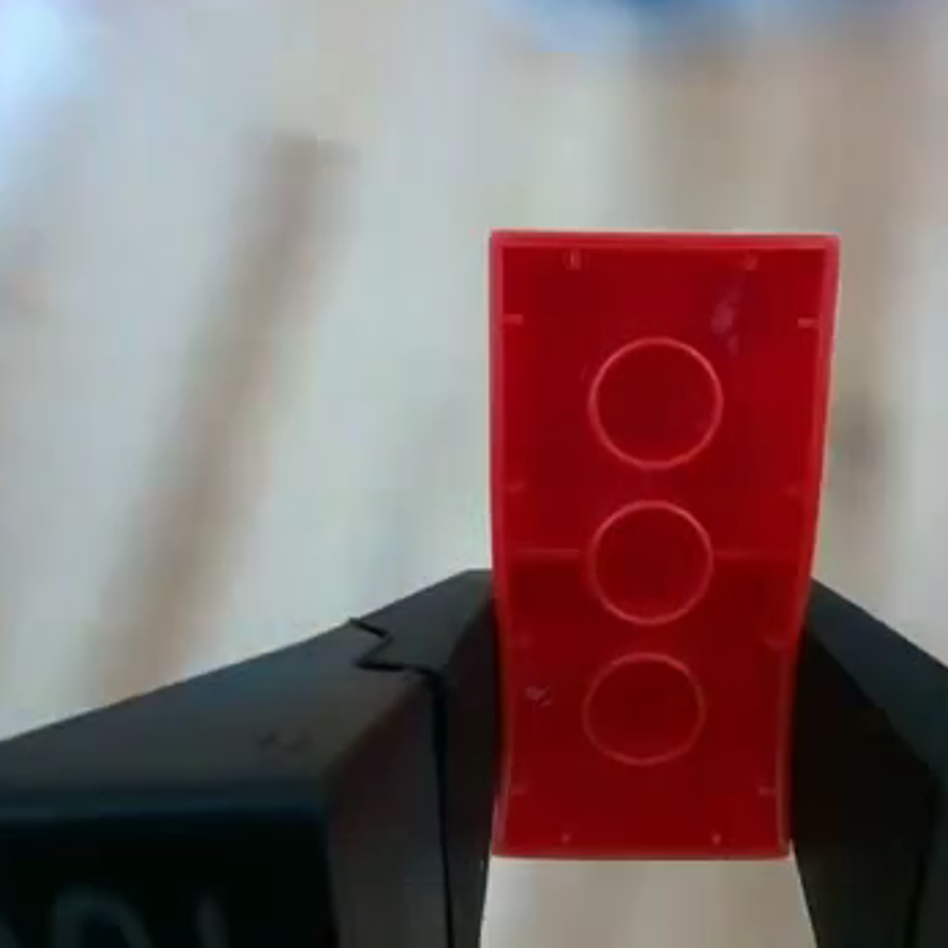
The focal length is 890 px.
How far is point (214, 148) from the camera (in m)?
0.309
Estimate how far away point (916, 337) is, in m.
0.234
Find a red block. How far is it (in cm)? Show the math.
Pixel: (659, 329)
Endpoints: (665, 236), (665, 856)
Size in the image = 856 − 236 = 620 px
Actual size ≈ 6.4 cm
Distance = focal length × actual size ÷ size in the image = 890 × 6.4 ÷ 620 = 9.2 cm
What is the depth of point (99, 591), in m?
0.264
